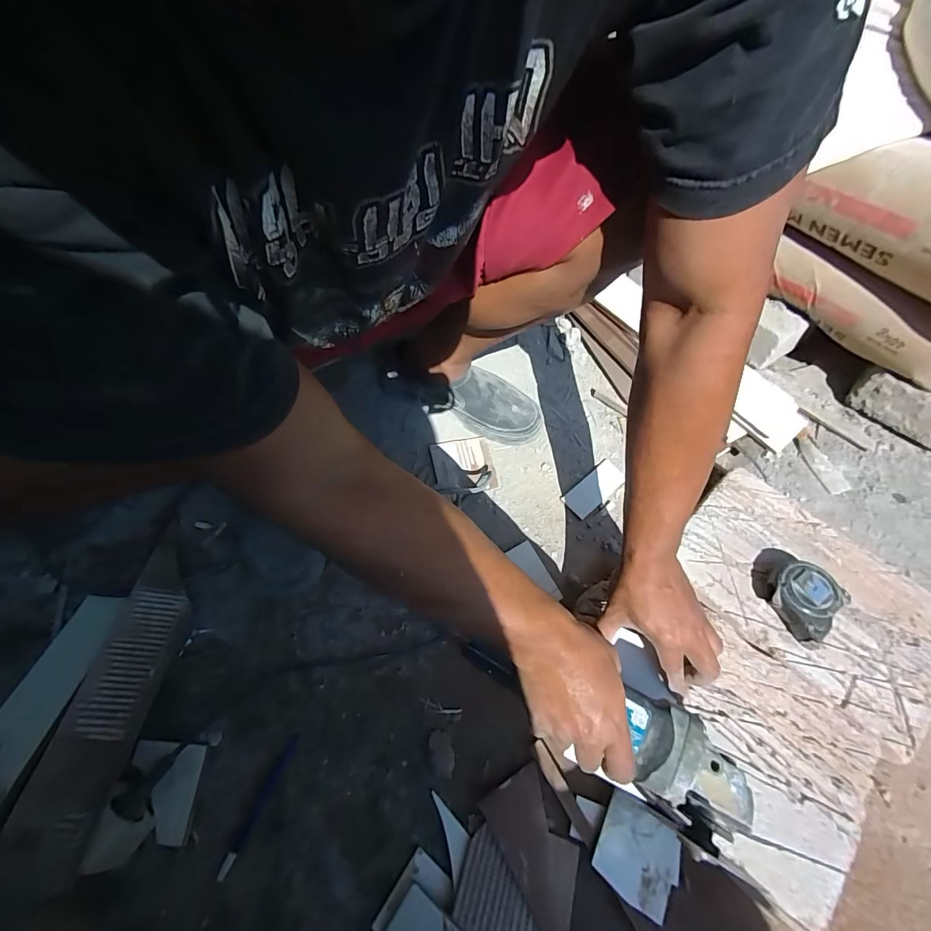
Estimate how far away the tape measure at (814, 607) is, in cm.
47.4
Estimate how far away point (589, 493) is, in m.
0.65
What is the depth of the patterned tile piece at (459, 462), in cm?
64.3
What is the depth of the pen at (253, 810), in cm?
45.2
